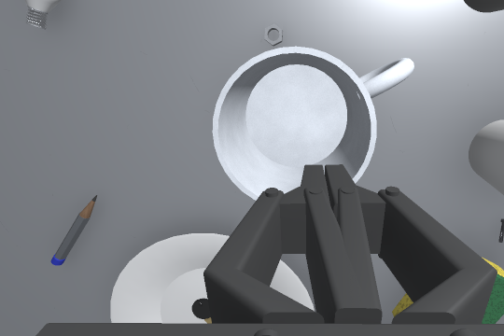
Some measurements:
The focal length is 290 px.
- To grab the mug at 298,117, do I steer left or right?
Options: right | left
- left
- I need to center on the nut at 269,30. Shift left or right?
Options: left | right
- left
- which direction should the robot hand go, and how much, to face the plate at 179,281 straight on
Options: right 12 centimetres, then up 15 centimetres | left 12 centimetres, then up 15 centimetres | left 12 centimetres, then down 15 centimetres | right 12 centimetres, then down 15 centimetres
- left 12 centimetres, then down 15 centimetres
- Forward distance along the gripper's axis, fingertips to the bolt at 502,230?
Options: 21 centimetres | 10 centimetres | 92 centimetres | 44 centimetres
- 10 centimetres
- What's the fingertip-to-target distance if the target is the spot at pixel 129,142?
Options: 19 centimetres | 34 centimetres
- 19 centimetres
